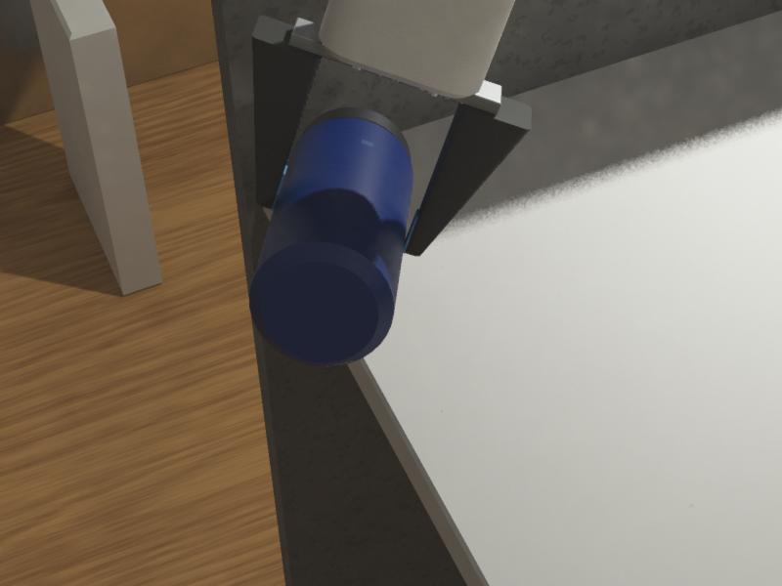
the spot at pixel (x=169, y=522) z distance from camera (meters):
1.571
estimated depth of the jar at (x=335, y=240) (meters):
0.701
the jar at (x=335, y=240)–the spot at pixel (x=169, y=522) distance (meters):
0.920
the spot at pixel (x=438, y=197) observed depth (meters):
0.751
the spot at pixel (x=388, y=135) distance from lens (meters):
0.802
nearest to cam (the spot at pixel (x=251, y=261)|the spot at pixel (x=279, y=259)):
spot at pixel (x=279, y=259)
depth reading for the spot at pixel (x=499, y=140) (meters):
0.730
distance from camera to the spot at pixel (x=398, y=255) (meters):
0.738
